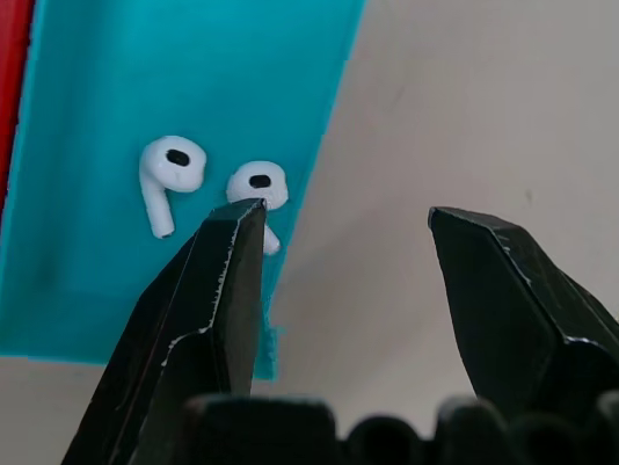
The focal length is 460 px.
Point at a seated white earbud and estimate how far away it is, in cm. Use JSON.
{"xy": [174, 161], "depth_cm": 13.1}
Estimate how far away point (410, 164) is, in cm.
15.2
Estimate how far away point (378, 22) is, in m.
0.14
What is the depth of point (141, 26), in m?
0.12
